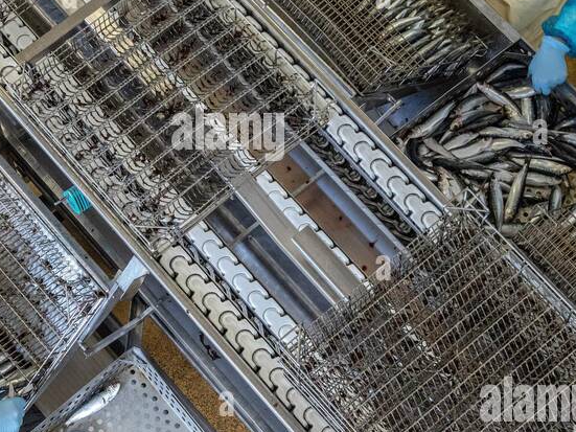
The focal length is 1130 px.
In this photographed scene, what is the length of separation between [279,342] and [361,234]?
0.53 m

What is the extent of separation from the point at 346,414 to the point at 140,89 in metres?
1.20

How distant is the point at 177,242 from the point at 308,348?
0.54 m

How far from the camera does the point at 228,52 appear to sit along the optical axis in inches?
142

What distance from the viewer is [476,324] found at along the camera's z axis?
3.46 m

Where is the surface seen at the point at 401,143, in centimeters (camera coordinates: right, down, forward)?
(43, -28, 433)

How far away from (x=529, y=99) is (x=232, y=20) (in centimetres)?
131

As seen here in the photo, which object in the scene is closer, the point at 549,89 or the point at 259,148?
the point at 259,148

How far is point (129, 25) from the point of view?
11.9ft

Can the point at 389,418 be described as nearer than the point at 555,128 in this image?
Yes

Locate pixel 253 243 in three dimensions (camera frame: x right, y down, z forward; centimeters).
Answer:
(-11, 9, 368)

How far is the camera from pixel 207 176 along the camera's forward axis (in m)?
3.55

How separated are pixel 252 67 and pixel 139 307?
1.02 metres

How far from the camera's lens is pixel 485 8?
14.5ft

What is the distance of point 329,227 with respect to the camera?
3799 mm

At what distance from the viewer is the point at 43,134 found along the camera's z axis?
11.8ft

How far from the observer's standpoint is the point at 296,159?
3841 millimetres

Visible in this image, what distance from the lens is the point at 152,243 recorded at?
11.6 ft

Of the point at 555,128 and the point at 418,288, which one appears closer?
the point at 418,288

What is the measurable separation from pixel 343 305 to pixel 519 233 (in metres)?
0.93

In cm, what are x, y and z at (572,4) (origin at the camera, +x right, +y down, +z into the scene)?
(110, -82, 442)
